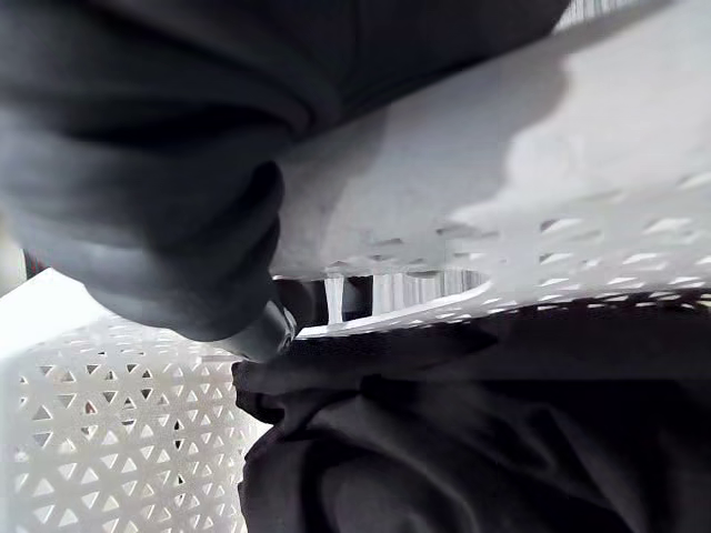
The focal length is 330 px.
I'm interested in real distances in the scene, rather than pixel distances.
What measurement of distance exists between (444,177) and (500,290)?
0.241 ft

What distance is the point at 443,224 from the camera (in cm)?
7.6

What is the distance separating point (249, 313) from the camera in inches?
3.25

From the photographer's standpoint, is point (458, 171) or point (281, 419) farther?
point (281, 419)

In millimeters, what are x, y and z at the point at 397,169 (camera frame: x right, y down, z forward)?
(10, -21, 65)

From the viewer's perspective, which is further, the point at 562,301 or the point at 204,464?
the point at 204,464

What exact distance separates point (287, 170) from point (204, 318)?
3.7 cm

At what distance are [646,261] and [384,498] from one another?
0.14 m

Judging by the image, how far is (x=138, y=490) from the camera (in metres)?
0.19

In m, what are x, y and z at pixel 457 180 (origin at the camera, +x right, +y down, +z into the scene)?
(0.021, -0.019, 0.065)

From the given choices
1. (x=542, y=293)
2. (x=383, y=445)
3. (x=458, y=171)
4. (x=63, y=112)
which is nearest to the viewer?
(x=63, y=112)

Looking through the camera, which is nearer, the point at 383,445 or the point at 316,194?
the point at 316,194

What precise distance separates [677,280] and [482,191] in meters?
0.10

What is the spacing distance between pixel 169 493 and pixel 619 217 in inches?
9.90

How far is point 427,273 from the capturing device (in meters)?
0.12

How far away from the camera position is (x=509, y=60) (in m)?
0.05

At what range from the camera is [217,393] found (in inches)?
9.52

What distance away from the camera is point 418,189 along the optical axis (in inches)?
2.69

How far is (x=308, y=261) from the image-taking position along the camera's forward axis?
0.314 ft

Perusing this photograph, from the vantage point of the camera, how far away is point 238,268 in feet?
0.23

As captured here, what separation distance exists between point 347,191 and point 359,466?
142mm

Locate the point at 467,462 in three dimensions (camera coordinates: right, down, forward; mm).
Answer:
(52, 79, 146)

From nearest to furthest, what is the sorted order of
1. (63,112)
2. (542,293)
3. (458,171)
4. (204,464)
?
(63,112), (458,171), (542,293), (204,464)
